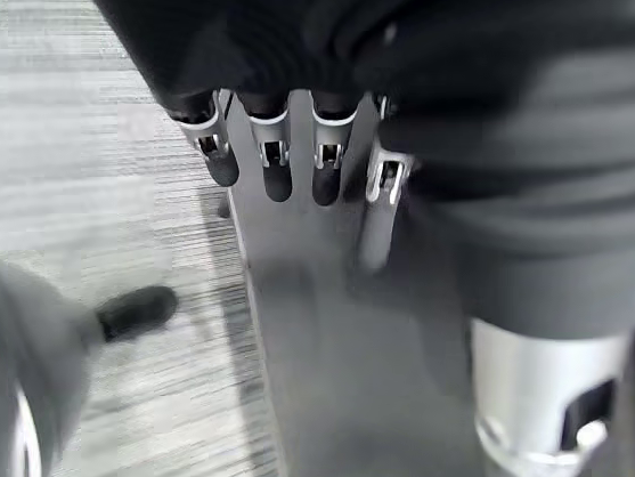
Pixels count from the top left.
Q1. Depth check: is pixel (510, 216) in front of pixel (40, 166) from the camera's point of view?
A. Yes
B. No
A1. A.

Q2. Distance of pixel (269, 438) from the lens?
A. 11.0 inches
B. 5.2 inches
C. 23.2 inches
A2. C.

Q3. So how far away from us is pixel (182, 431) in this picture?
A. 35.8 inches
B. 59.8 inches
C. 100.2 inches
D. 21.4 inches
A3. D.

Q4. Who is nearer to the camera, pixel (628, 366) or pixel (250, 399)?
A. pixel (250, 399)
B. pixel (628, 366)
A4. B.

Q5. What is the true 3D distance from pixel (182, 431) to pixel (40, 166)?
A. 17.9 inches
B. 36.9 inches
C. 76.2 inches
D. 157.1 inches
A5. A.

Q6. Looking at this photo, what's the depth of pixel (62, 50)?
A. 12.8 inches
B. 21.5 inches
C. 7.6 inches
A6. B.

Q7. Calculate the distance from pixel (628, 366) to pixel (62, 50).
A. 19.8 inches
B. 28.7 inches
C. 9.4 inches
D. 13.6 inches
A7. B.

